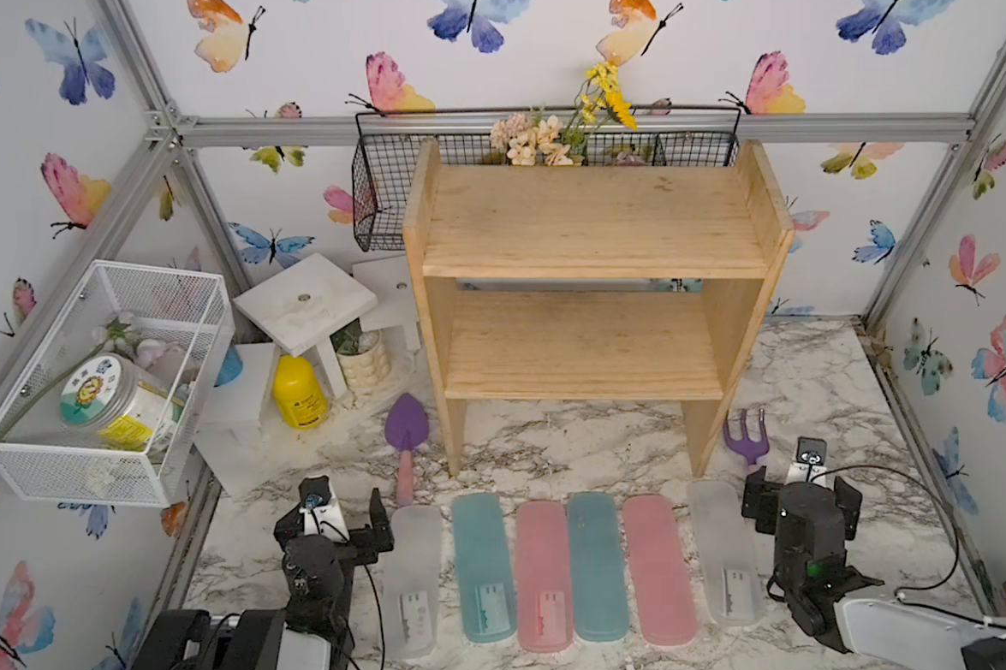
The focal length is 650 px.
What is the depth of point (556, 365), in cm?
89.2
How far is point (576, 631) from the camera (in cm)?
86.7
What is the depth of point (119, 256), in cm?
80.8
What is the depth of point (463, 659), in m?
0.850
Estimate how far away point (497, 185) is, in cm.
79.1
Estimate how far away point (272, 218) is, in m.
1.103
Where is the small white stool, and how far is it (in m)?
(302, 307), 0.942 m
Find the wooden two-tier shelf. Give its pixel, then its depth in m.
(475, 234), 0.730 m
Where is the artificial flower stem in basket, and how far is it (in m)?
(142, 351), 0.766 m
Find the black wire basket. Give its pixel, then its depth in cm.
(379, 173), 98.8 cm
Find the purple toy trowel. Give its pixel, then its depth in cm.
(407, 421), 109.4 cm
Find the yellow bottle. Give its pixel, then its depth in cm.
(299, 394), 99.4 cm
